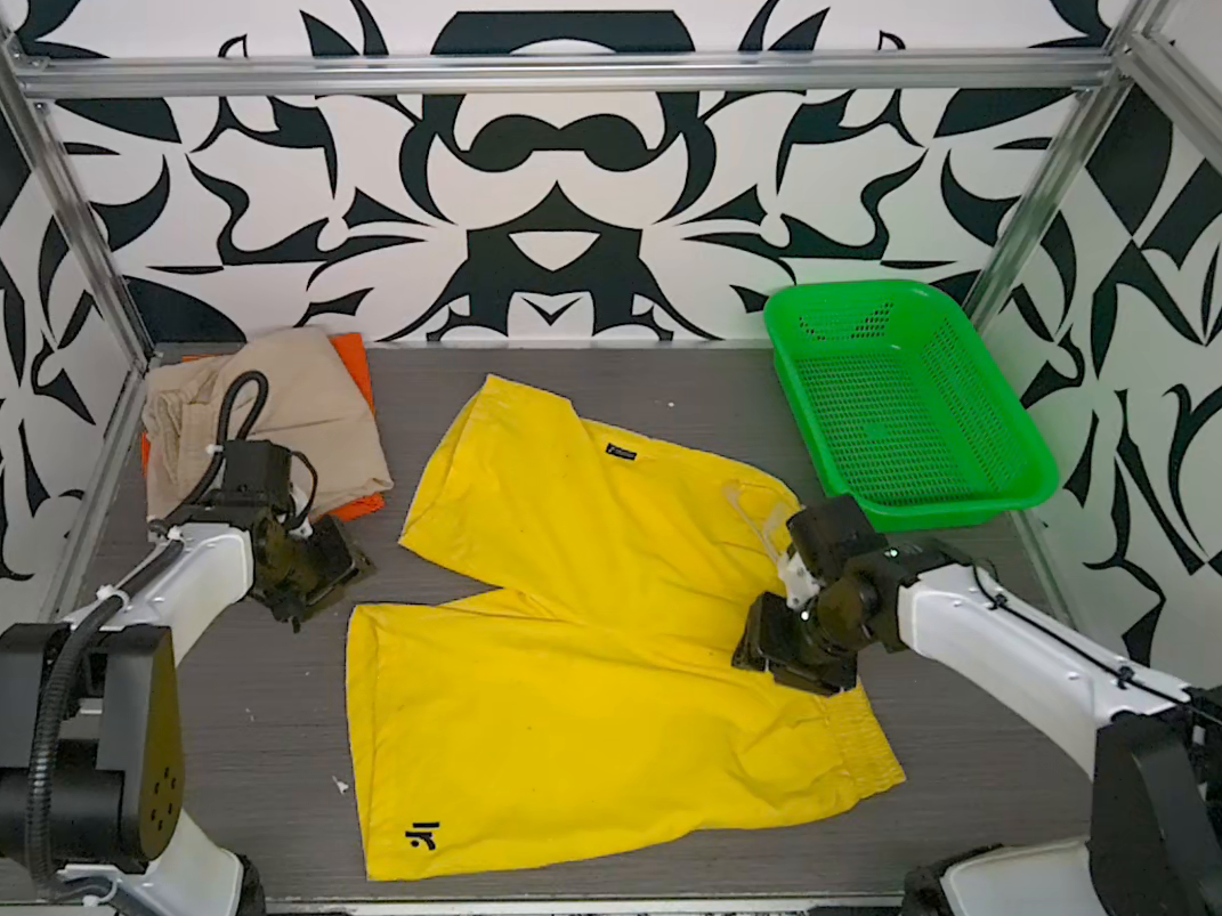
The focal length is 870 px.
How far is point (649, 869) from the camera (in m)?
0.807
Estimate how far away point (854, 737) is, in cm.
85.8
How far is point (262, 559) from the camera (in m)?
0.700
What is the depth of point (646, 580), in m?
0.984
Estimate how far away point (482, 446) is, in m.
1.093
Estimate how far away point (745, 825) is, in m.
0.808
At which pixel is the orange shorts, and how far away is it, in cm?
(196, 359), 115.6 cm
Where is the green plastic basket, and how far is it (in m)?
(908, 418), 1.161 m
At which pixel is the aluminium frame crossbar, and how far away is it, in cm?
(593, 75), 95.6 cm
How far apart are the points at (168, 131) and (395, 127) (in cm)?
27.0
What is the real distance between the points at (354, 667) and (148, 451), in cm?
38.0
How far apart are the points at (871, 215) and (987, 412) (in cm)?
29.5
